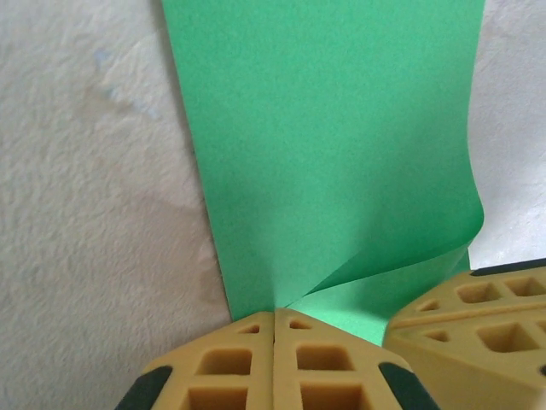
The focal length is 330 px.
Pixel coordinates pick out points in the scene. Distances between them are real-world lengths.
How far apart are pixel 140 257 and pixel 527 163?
17.1 centimetres

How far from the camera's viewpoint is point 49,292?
0.061 metres

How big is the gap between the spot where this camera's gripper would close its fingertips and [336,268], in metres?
0.026

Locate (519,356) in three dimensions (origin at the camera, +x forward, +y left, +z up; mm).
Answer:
(71, -54, -33)

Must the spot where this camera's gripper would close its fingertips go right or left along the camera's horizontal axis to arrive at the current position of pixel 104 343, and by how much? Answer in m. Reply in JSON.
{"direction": "left", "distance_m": 0.036}

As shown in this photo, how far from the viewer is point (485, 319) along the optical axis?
0.277ft

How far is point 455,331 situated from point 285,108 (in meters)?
0.070

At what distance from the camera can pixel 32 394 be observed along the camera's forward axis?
2.55 inches

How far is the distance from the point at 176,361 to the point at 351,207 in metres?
0.061

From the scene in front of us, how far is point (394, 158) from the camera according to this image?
101 millimetres

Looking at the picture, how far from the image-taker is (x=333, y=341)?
72 mm

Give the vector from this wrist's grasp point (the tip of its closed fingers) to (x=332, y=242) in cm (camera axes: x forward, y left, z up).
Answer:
(0.3, -1.7, 2.3)

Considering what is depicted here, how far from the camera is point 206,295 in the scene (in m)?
0.080

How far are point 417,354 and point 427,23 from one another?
0.088 metres

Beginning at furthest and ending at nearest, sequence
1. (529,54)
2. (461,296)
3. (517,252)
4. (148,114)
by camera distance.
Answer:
1. (517,252)
2. (529,54)
3. (461,296)
4. (148,114)

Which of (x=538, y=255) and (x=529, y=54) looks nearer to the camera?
(x=529, y=54)

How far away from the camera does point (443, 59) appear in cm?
9.9

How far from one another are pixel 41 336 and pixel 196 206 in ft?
0.125

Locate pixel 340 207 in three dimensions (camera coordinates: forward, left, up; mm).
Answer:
(95, -20, -1)

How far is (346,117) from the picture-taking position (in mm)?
86

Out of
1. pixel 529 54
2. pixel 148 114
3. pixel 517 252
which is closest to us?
pixel 148 114

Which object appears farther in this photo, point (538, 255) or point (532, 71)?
point (538, 255)

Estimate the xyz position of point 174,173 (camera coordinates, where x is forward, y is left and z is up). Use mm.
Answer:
(66, 19, 6)

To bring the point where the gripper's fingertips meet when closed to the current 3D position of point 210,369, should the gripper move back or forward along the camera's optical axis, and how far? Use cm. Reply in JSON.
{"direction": "back", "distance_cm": 2.2}

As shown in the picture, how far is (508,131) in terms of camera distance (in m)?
0.134

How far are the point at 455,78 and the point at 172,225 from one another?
9.7 centimetres
